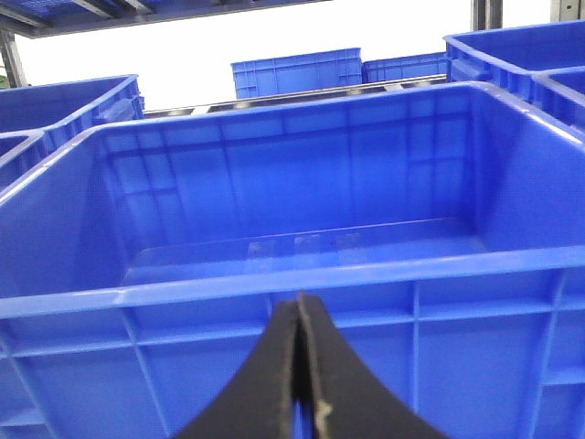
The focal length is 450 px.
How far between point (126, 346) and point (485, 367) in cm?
18.3

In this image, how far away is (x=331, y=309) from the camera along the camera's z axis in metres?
0.217

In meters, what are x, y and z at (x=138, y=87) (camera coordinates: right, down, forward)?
(-0.264, -0.213, 0.791)

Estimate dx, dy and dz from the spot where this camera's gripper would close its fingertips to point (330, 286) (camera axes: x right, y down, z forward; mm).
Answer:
(16, 3, 89)

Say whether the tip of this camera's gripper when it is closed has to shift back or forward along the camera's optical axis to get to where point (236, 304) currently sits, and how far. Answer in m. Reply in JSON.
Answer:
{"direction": "forward", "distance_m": 0.099}

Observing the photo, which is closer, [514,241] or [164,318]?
[164,318]

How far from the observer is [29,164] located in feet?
1.527

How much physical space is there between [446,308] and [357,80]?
4.581ft

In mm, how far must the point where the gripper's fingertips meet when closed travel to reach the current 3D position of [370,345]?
123

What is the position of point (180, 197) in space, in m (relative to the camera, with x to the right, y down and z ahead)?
(-0.129, -0.014, 0.531)

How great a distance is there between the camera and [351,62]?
4.955 ft

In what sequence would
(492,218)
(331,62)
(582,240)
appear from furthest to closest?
(331,62), (492,218), (582,240)

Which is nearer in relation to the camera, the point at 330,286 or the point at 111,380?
the point at 330,286

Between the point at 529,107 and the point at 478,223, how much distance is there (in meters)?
0.152

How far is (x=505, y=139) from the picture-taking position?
411mm

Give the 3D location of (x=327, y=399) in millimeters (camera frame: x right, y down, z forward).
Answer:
(6, 30, 71)

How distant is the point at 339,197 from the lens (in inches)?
20.86

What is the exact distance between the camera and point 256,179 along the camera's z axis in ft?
1.705

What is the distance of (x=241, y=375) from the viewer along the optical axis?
79 mm

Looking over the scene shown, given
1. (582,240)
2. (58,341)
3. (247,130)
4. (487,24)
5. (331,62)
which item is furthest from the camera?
(487,24)

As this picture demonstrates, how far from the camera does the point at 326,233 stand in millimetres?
546

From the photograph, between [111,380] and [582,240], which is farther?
[582,240]

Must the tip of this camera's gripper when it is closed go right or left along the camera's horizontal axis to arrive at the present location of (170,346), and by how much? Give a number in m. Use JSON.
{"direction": "left", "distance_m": 0.063}

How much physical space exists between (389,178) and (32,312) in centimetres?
39.7

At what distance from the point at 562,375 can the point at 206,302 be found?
0.607 ft

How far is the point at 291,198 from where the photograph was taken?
530 millimetres

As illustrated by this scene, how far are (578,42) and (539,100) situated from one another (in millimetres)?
428
